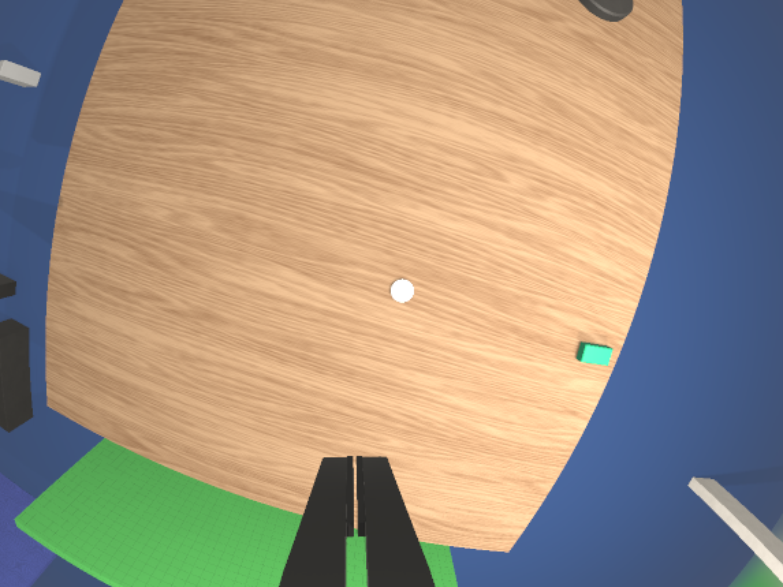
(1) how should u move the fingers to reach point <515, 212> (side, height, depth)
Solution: Travel 17.4 cm right, 8.9 cm up and 29.3 cm forward.
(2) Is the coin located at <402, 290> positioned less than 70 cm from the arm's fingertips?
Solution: Yes.
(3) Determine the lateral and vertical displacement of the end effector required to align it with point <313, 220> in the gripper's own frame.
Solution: Slide 4.0 cm left and 7.5 cm up.
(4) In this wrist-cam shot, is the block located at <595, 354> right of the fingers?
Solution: Yes.
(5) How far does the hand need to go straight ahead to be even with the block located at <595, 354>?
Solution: I'd say 27.4 cm.
